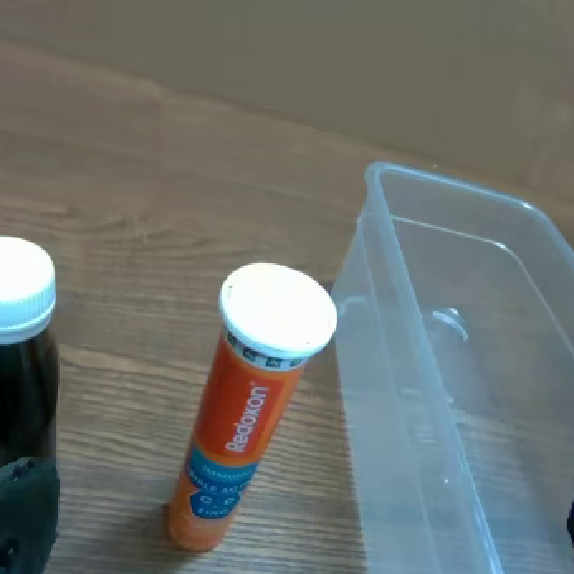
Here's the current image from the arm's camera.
Q1. The dark bottle @ (0,267) would end up on which side, right or left, if the picture were turned through 180°? Format: JSON
A1. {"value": "right"}

Q2. Which direction in the camera image, right or left, would you advise sending the gripper so it ends up farther from the dark bottle @ (0,267)? Format: JSON
A2. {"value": "right"}

